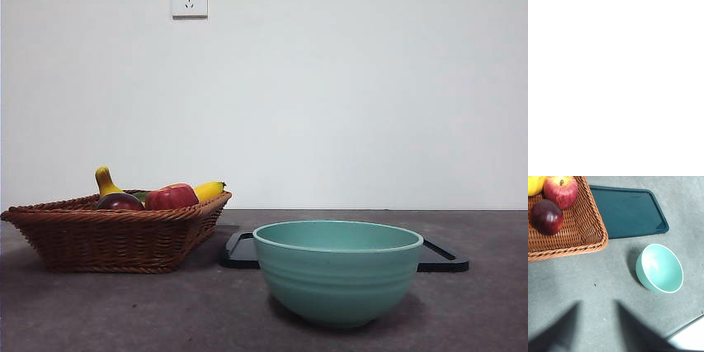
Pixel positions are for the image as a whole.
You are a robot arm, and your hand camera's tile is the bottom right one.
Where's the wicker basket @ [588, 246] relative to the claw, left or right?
left

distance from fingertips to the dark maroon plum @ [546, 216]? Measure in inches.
about 9.0 inches

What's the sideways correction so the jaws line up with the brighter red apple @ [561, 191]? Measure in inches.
left 2.8 inches

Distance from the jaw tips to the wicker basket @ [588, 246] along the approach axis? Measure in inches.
about 7.9 inches

